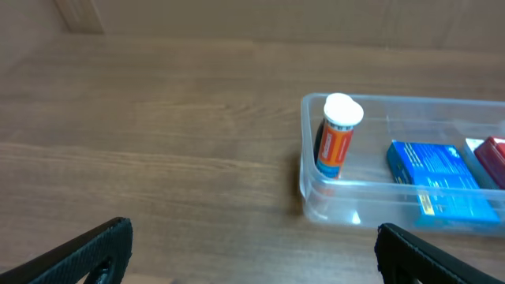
How far is the blue box at (438, 177) from my fingertips (centimetres)? Roughly is fine. Distance from the claw tips to the blue box at (438, 177) is estimated at 30 cm.
sideways offset the container at (316, 196) vs gripper
Use centimetres. Roughly is fine. The left/right displacement of the container at (316, 196) relative to the tool tip is 6 cm to the right.
The container at (316, 196): how far in front of the fingers, along the direction the hand points (centimetres)? Roughly is fine. In the pointing direction, the distance still to close between the jaws and the container at (316, 196) is 13 cm.
